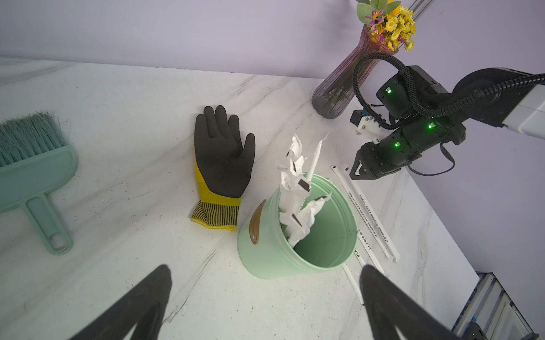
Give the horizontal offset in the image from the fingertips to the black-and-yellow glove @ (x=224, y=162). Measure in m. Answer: left by 0.082 metres
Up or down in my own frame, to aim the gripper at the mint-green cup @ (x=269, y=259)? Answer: down
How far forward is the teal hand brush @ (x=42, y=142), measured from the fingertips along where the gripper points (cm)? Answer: 19.2 centimetres
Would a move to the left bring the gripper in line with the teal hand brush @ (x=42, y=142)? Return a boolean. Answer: true
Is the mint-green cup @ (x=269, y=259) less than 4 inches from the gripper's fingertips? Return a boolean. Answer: false
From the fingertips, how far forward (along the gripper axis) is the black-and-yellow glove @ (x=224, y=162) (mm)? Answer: 262 millimetres
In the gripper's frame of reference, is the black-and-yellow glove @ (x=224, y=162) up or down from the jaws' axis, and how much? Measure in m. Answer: down by 0.065 metres
